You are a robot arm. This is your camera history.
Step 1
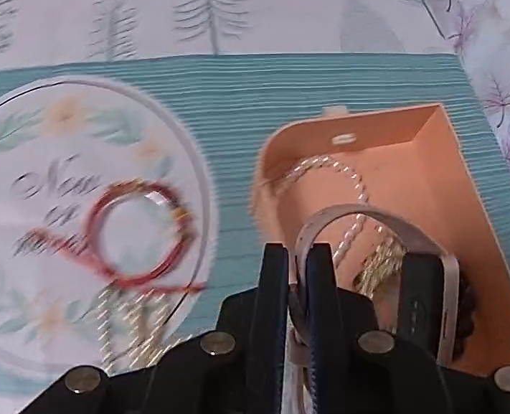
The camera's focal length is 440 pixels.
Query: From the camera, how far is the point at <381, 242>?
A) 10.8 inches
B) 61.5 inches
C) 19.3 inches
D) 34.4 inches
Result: A) 10.8 inches
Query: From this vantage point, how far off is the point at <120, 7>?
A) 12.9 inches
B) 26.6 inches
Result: A) 12.9 inches
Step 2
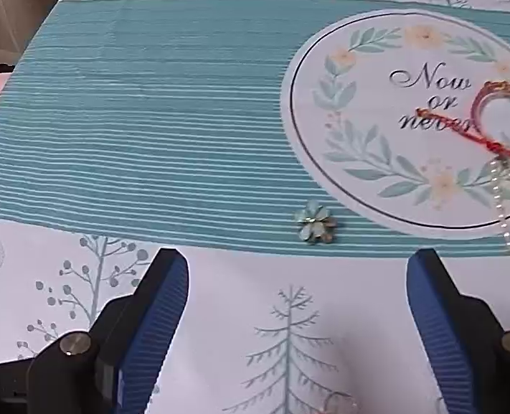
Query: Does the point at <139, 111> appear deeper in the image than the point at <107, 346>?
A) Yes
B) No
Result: A) Yes
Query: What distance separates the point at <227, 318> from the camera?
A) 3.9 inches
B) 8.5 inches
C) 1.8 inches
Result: B) 8.5 inches
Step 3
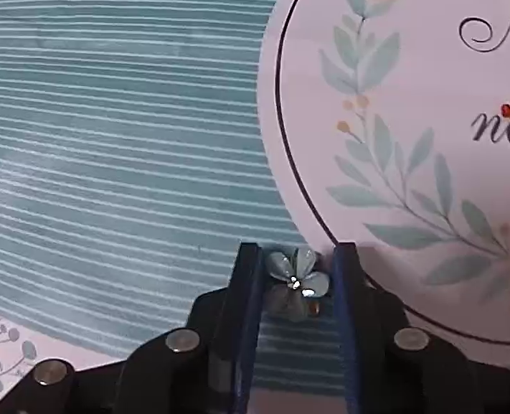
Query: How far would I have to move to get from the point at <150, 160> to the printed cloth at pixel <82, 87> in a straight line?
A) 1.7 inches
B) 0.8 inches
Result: A) 1.7 inches
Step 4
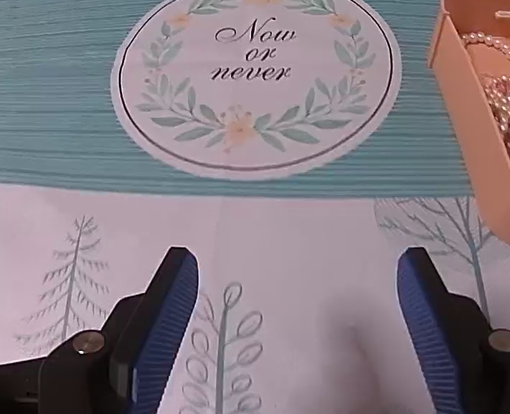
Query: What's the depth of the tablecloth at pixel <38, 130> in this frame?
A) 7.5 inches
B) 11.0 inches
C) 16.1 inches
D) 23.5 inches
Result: B) 11.0 inches
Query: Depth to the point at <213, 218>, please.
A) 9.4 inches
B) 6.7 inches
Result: A) 9.4 inches
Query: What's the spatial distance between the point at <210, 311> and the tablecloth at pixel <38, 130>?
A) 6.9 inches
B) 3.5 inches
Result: A) 6.9 inches
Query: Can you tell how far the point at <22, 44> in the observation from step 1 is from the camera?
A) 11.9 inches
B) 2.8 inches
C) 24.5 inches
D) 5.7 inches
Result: A) 11.9 inches
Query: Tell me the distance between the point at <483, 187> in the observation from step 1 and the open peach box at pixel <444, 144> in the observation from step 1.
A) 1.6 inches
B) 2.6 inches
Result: B) 2.6 inches
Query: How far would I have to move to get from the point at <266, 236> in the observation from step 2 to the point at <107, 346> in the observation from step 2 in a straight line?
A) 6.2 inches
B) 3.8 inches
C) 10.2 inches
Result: A) 6.2 inches
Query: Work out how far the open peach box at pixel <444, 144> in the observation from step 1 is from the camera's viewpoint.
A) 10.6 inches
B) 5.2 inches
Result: A) 10.6 inches
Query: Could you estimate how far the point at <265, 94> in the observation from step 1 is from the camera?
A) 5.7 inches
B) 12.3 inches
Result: B) 12.3 inches
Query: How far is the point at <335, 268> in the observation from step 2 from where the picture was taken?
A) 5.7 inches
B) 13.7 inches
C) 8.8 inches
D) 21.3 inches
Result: C) 8.8 inches
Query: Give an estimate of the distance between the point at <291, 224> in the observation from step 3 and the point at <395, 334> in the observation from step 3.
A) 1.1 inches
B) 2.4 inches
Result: B) 2.4 inches
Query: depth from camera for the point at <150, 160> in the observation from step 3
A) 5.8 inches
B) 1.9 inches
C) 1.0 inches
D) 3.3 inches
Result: A) 5.8 inches
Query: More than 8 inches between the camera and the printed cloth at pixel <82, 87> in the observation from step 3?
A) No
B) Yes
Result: A) No
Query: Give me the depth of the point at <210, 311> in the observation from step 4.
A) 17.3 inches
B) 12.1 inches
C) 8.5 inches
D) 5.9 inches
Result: C) 8.5 inches
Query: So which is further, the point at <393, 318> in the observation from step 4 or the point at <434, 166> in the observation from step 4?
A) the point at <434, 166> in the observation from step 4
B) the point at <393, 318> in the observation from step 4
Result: A) the point at <434, 166> in the observation from step 4
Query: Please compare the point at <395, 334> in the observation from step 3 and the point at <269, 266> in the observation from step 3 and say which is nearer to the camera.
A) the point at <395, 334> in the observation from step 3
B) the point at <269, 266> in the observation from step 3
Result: A) the point at <395, 334> in the observation from step 3
